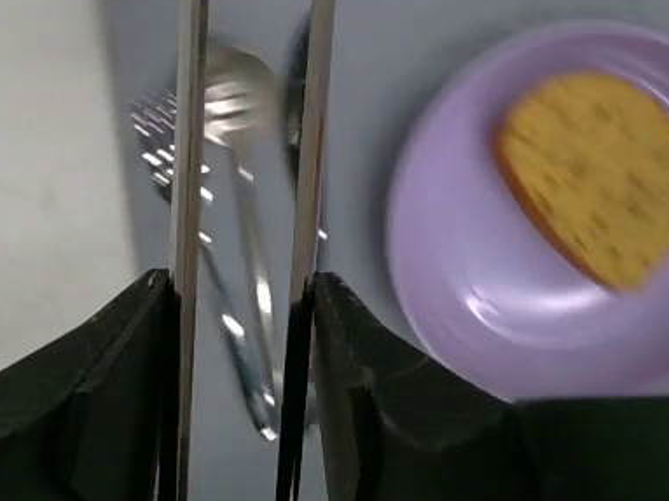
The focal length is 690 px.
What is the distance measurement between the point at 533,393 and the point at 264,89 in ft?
0.697

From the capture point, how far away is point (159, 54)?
32.1 cm

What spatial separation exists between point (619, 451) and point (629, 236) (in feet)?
1.138

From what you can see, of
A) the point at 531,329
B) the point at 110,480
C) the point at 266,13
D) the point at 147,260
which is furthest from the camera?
the point at 531,329

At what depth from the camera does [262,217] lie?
0.353 metres

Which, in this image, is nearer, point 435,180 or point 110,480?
point 110,480

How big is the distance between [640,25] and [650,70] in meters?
0.026

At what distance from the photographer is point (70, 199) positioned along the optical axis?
0.337 meters

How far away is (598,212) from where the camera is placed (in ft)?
1.147

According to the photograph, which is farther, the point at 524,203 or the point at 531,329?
the point at 531,329

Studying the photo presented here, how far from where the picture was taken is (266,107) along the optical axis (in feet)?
1.082

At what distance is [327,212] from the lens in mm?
359

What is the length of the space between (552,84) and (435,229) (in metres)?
0.090

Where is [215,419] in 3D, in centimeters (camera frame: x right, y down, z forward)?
(-6.5, 9.2, 37.2)

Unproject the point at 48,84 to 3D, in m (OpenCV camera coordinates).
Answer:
(-0.142, -0.082, 0.322)

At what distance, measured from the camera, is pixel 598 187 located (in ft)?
1.138

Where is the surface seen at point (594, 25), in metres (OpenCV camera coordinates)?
(0.124, -0.108, 0.334)

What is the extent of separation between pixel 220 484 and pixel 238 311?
0.326ft

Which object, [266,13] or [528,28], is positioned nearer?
[266,13]

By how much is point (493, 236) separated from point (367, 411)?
1.000 ft

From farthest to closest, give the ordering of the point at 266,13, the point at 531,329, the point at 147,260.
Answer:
the point at 531,329 → the point at 147,260 → the point at 266,13

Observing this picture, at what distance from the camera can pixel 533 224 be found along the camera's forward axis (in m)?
0.363

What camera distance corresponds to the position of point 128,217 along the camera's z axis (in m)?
0.343
